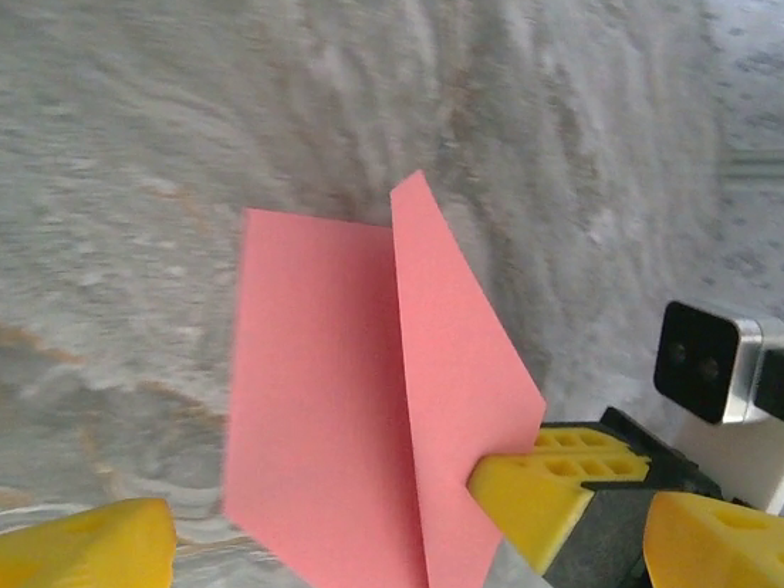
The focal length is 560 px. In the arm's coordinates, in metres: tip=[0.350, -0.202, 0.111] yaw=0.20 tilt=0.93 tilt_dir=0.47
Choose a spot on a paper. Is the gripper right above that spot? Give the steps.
Paper: at (381, 377)
Going straight down, the gripper lands at: (130, 398)
Offset right in the picture ≈ 0.086 m
Offset up in the picture ≈ -0.014 m, ignoring height (the point only appears above the landing spot because of the viewpoint)
Picture right, in the arm's axes = (cos(yaw), sin(yaw)) = (cos(0.20), sin(0.20)) = (0.980, 0.199)
Picture up, in the arm's axes = (-sin(yaw), cos(yaw)) = (-0.199, 0.980)
Move = offset right × picture right + offset up × picture up = 0.086 × (0.980, 0.199) + (-0.014) × (-0.199, 0.980) = (0.087, 0.003) m
Goal = tip + move = (0.350, -0.202) + (0.087, 0.003) = (0.437, -0.199) m
Length of the move = √(0.087² + 0.003²) = 0.087 m
Lined up (within 0.02 m)? 0.087 ≥ 0.02, so no
